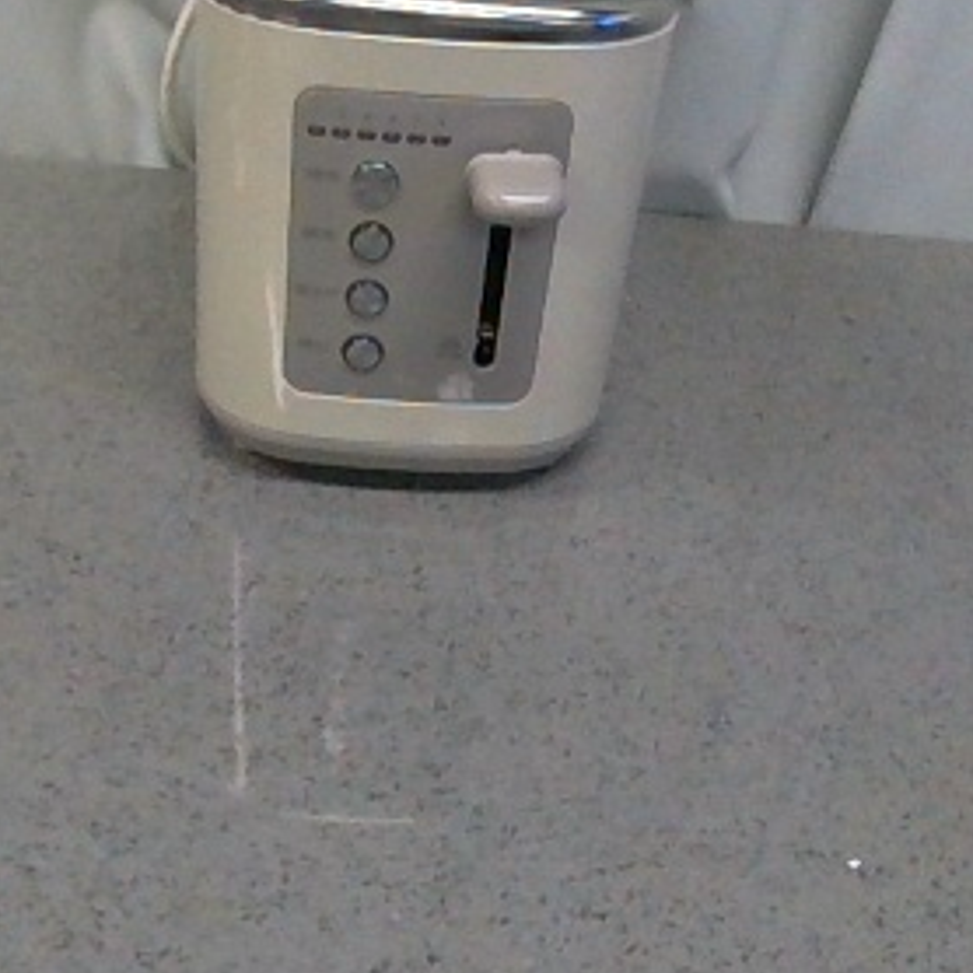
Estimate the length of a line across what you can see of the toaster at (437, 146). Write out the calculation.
True size ≈ 14.4 cm
Endpoints: (194, 129), (644, 161)
Size in pixels = √((644 - 194)² + (161 - 129)²) = 451 px
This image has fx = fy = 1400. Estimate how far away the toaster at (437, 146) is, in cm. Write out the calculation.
Distance from the camera = focal length · true size / size in pixels = 1400 · 14.4 / 451 = 44.7 cm
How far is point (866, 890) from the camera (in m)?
0.375
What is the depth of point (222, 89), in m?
0.437
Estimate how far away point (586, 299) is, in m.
0.467
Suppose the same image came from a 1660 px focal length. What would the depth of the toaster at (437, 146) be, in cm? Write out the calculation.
Distance from the camera = focal length · true size / size in pixels = 1660 · 14.4 / 451 = 53.0 cm
